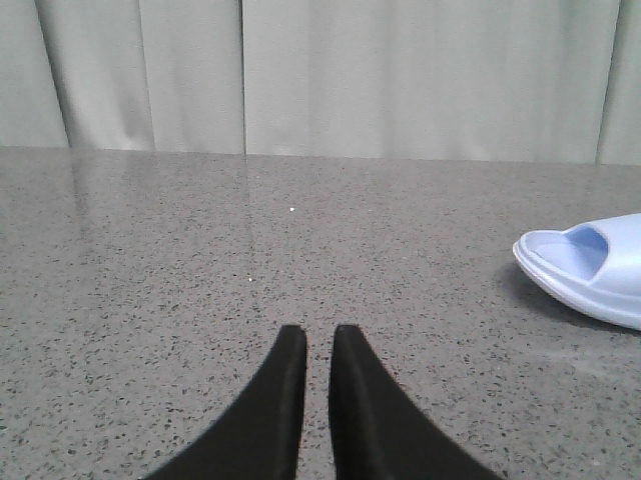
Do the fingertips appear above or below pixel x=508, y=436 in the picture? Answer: above
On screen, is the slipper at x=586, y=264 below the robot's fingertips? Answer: no
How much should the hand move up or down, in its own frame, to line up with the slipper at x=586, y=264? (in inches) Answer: 2.4 inches down
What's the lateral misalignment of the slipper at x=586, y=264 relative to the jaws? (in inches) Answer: 6.5 inches right
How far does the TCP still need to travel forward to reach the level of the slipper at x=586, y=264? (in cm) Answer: 17.6 centimeters
